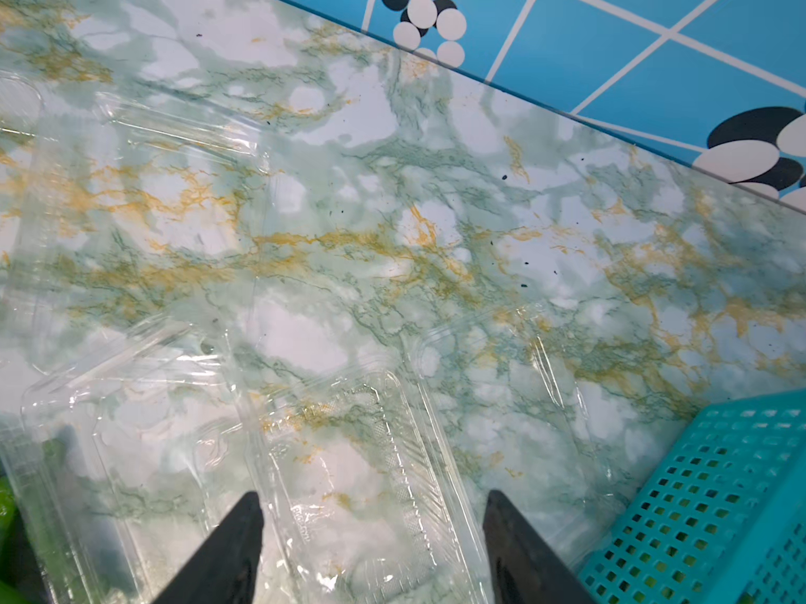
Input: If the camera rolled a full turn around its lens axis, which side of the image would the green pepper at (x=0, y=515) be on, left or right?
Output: Left.
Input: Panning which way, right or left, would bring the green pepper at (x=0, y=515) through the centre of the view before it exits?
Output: Left.
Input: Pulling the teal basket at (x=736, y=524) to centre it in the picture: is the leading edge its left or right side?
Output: Left.
